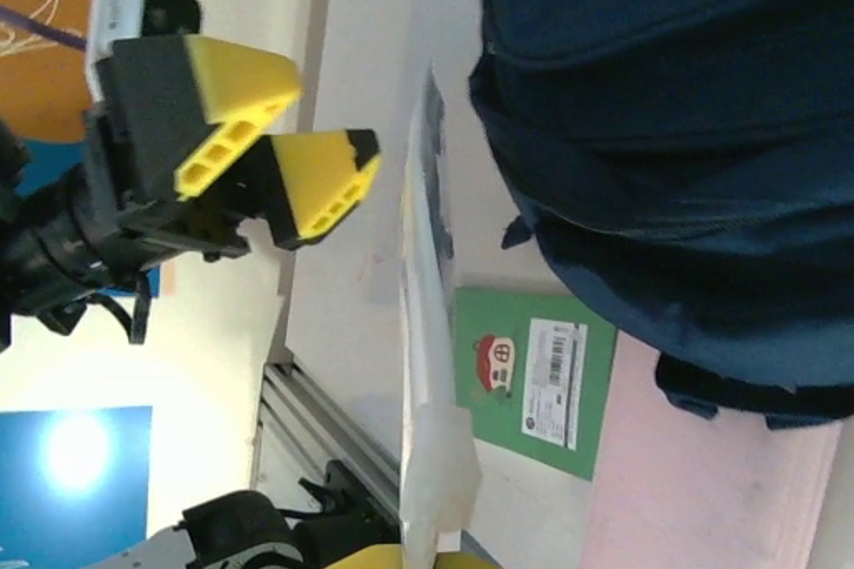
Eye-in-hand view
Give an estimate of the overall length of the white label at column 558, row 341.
6.3 centimetres
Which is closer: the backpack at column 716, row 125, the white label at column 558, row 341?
The backpack
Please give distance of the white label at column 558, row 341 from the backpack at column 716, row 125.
15.4 centimetres
